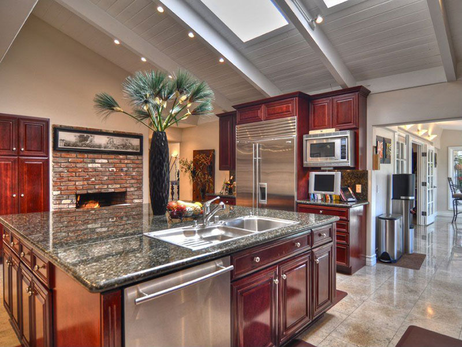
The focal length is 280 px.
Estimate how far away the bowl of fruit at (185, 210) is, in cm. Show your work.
Edge pixels: (166, 208), (203, 212)
Actual size ≈ 29.0 cm
Size in pixels = sqrt((203 - 166)^2 + (212 - 208)^2) = 37 px
Depth = focal length * actual size / size in pixels = 280 * 29.0 / 37 = 219.5 cm
